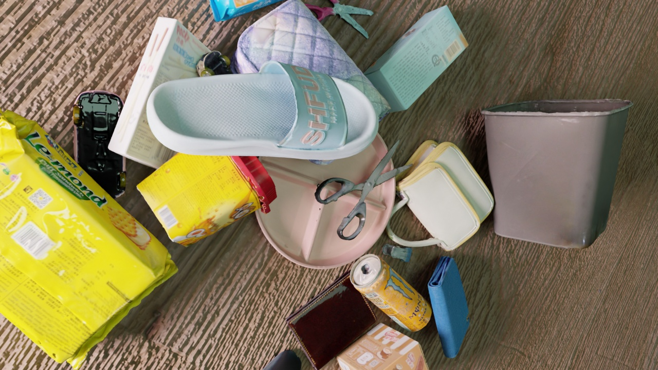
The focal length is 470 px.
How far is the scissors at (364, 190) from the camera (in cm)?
68.3
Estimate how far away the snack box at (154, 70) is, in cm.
53.6
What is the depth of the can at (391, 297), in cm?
71.5
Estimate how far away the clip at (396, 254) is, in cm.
75.1
